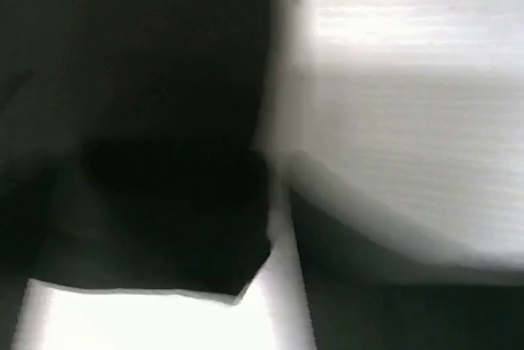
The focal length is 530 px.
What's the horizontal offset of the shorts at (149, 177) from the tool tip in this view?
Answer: left 0.2 inches
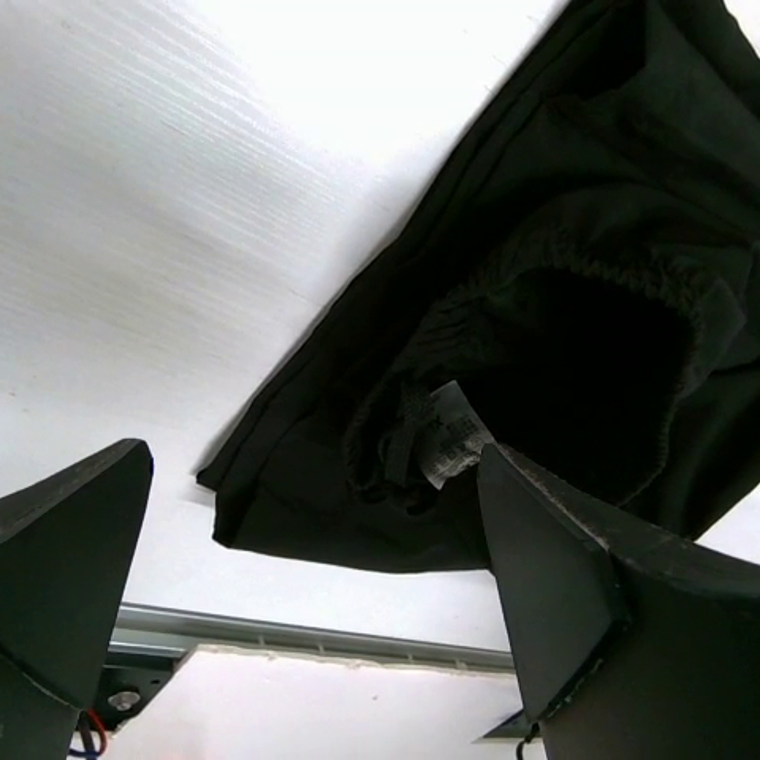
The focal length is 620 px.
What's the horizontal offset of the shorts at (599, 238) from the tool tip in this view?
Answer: right 4.3 inches
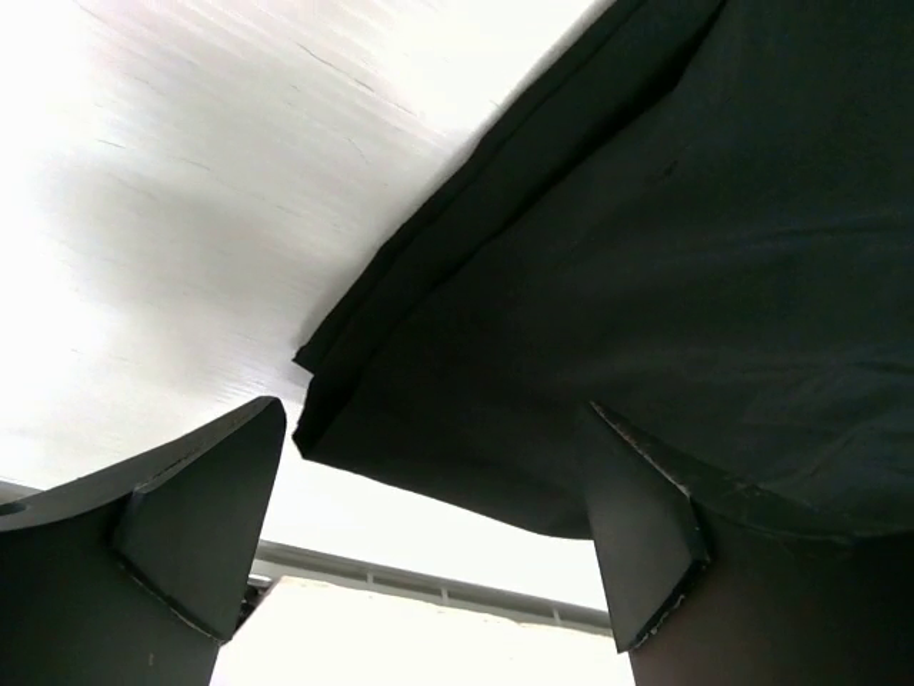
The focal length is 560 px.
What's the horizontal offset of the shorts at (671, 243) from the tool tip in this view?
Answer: right 3.1 inches
